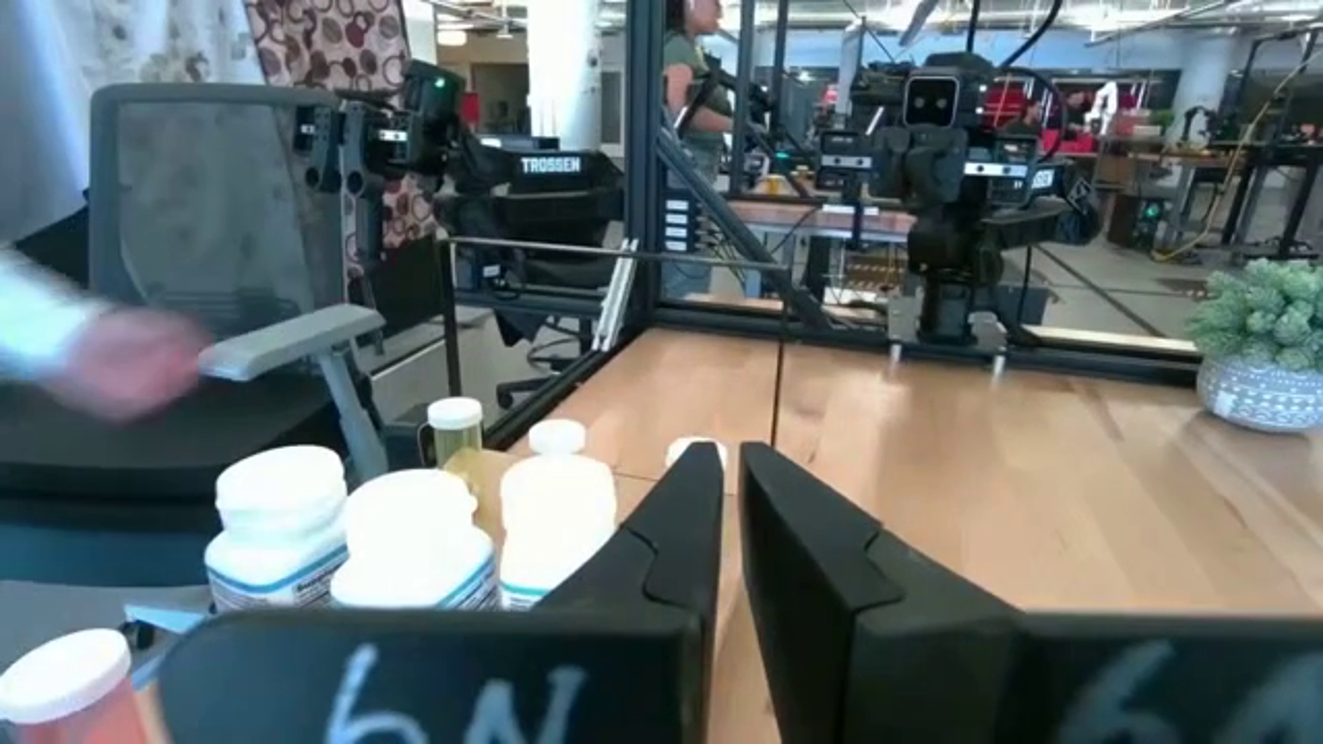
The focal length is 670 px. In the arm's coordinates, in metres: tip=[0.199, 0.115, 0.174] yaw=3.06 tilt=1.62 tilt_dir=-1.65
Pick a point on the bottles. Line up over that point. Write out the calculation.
Bottles: at (414, 542)
Spot straight below the gripper: below the picture
Error right in the picture ~ -0.092 m
Error up in the picture ~ 0.090 m
Picture right, in the arm's axes = (cos(yaw), sin(yaw)) = (cos(3.06), sin(3.06)) = (-0.997, 0.082)
Picture up, in the arm's axes = (-sin(yaw), cos(yaw)) = (-0.082, -0.997)
Move = error right * picture right + error up * picture up = -0.092 * (-0.997, 0.082) + 0.090 * (-0.082, -0.997) = (0.084, -0.097) m
Target = tip + move = (0.199, 0.115) + (0.084, -0.097) = (0.283, 0.018) m
Distance to move = sqrt(0.084**2 + (-0.097)**2) = 0.128 m
Lined up to begin with (within 0.02 m)? 0.128 >= 0.02, so no
